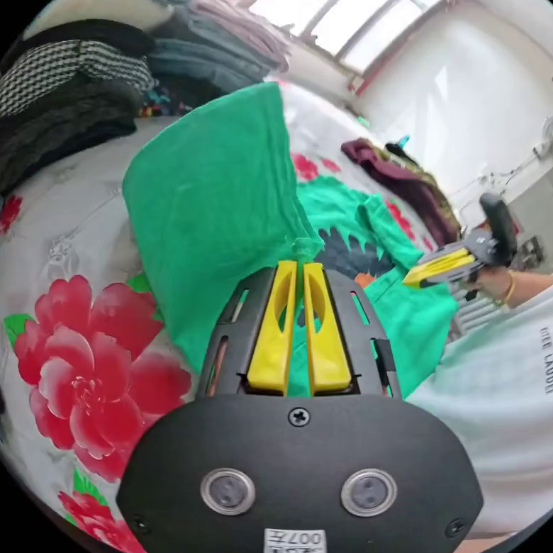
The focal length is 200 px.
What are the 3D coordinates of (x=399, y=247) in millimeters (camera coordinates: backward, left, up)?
(-392, -277, 64)

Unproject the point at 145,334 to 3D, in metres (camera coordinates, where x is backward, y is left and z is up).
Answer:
(-0.151, 0.115, -0.051)

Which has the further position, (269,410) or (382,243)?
(382,243)

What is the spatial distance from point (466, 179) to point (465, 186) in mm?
70

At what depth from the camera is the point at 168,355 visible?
152 mm

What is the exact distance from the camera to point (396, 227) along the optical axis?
0.431 meters

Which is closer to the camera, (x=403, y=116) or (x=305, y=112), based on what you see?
(x=305, y=112)

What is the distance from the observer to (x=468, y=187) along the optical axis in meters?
1.144

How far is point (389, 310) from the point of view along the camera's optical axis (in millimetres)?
287

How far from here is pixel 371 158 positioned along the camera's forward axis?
58.7 cm

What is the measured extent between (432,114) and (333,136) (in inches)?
63.89

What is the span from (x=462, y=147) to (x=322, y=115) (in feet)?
4.915

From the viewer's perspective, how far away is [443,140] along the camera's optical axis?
115.2 cm

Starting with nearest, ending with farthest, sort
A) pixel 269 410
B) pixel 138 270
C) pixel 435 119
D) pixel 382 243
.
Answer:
pixel 269 410 → pixel 138 270 → pixel 382 243 → pixel 435 119

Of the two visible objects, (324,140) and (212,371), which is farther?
(324,140)

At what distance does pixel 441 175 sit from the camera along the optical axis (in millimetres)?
1314

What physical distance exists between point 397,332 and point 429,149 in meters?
2.098

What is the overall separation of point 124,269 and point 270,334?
17.2cm

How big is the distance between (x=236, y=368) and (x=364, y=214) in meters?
0.400

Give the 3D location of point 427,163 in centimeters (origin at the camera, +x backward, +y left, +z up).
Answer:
(-136.8, -145.0, 109.6)

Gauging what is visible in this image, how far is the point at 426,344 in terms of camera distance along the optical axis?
0.884 ft

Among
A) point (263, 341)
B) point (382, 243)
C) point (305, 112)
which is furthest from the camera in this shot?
point (305, 112)

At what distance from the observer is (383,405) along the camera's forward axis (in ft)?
0.154
